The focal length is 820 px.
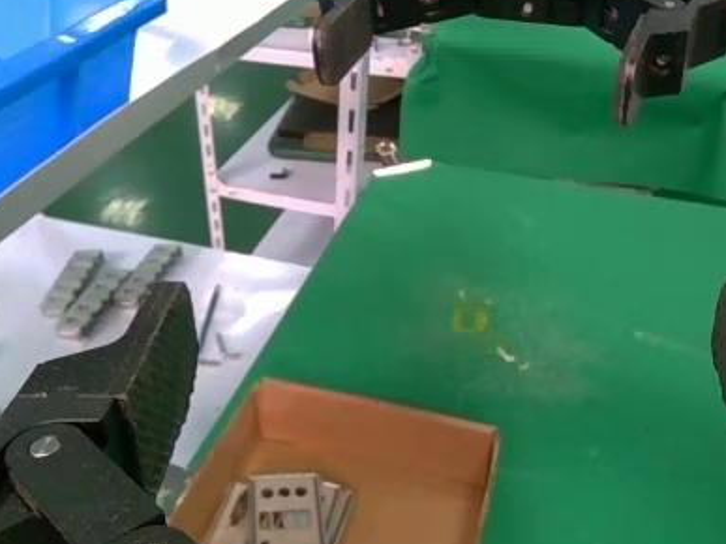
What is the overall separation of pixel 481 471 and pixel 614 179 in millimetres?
991

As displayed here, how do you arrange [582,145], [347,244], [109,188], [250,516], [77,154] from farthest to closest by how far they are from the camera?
[109,188] → [582,145] → [347,244] → [250,516] → [77,154]

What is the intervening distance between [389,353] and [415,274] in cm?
12.5

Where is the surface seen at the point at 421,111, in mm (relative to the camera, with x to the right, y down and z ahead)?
(105, -288, 1454)

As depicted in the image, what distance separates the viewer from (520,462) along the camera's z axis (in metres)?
0.610

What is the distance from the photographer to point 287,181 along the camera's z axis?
1.946 m

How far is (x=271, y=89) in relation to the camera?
2.952m

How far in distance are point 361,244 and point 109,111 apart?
42.6cm

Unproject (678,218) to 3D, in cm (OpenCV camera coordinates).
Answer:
(35.7, -6.1, 90.8)

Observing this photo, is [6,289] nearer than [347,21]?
No

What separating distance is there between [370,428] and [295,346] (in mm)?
149

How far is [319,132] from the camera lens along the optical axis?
2097 mm

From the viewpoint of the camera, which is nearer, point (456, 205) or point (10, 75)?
point (10, 75)

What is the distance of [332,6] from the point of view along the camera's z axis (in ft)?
0.974

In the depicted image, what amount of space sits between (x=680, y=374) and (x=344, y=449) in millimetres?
301

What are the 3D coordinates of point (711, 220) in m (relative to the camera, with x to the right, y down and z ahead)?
(0.397, -0.059, 0.910)

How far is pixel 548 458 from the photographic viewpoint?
0.612m

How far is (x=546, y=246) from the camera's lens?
2.799 feet

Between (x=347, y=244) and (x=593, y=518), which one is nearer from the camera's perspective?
(x=593, y=518)

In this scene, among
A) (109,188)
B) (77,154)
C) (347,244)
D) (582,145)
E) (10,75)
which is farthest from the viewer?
(109,188)

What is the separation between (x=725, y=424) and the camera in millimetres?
643

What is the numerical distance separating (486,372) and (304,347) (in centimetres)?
15.9

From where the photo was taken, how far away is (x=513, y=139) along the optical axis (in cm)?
144.6
